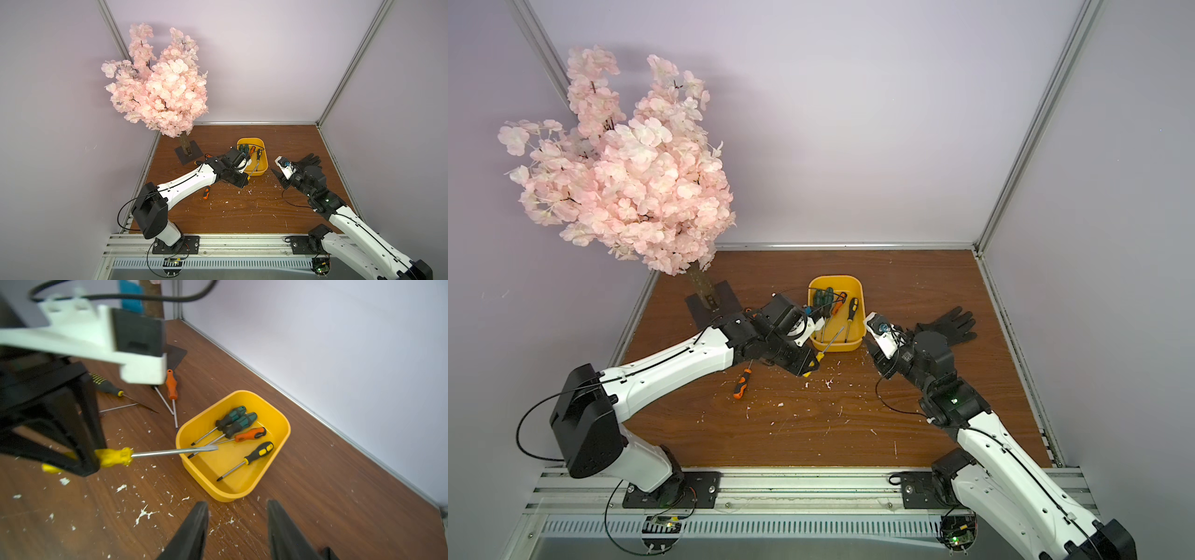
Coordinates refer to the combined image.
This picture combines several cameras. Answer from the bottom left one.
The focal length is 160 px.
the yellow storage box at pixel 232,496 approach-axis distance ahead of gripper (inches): 4.3
